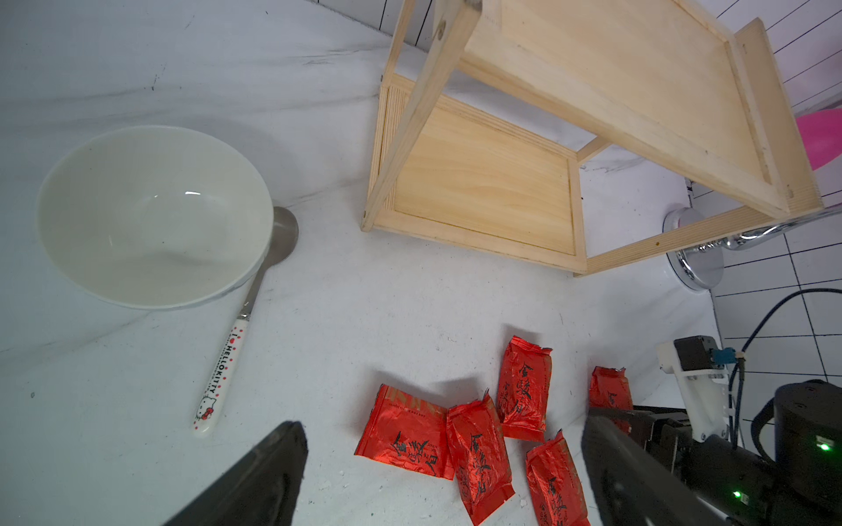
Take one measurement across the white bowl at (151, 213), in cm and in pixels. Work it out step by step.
Real size ≈ 11.7 cm
Opposite edges: (149, 309), (159, 126)
Size in the image = √((159 − 149)² + (309 − 126)²) = 183 px
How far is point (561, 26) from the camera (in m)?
0.160
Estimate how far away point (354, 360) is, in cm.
27.6
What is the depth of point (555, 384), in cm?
36.5
